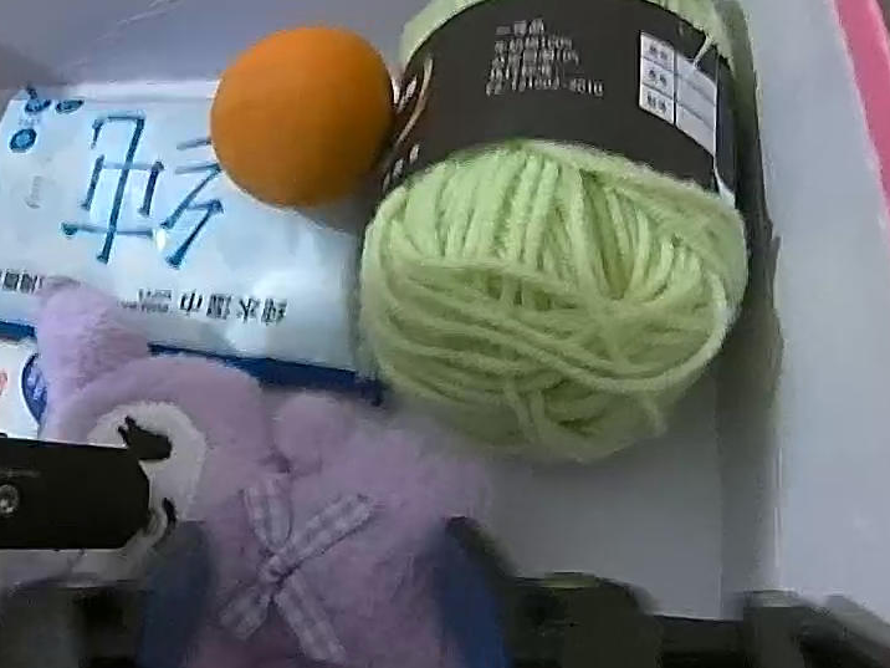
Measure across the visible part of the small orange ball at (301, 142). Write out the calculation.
Actual size ~ 4.0 cm
Endpoints: (301, 27), (301, 208)
Size in pixels = 208 - 27 = 181 px
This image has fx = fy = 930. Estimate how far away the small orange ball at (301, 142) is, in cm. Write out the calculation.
Distance from the camera = focal length * actual size / size in pixels = 930 * 4.0 / 181 = 20.6 cm
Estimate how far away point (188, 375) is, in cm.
18.5
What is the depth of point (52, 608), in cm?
8.7
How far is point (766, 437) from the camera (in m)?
0.161
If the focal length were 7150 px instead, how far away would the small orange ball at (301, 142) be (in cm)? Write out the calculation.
Distance from the camera = focal length * actual size / size in pixels = 7150 * 4.0 / 181 = 158.0 cm
